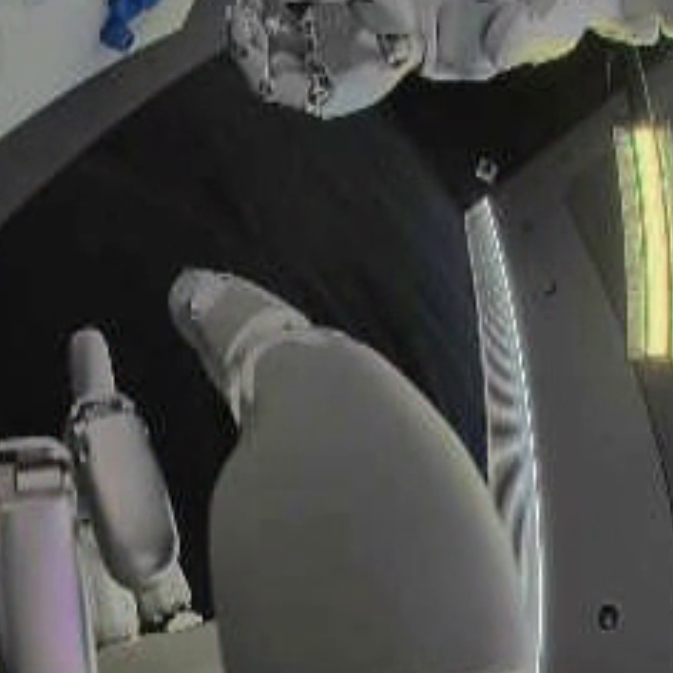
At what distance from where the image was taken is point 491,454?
2.170 meters

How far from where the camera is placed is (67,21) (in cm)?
17.0

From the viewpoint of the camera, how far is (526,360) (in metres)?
2.260

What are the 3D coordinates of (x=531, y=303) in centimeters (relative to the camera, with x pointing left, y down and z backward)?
(-124.5, -18.7, -238.0)

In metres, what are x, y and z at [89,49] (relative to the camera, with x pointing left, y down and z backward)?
(0.163, -0.179, -0.216)

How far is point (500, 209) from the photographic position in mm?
2954

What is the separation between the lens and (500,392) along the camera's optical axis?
2.324m

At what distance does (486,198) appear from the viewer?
10.365 ft

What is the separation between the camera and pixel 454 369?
208.8 cm

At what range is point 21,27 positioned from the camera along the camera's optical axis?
133 millimetres

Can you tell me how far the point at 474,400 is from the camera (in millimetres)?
2284

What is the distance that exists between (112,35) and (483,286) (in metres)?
2.872

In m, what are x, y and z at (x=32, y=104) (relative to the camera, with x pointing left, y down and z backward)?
(0.188, -0.136, -0.186)
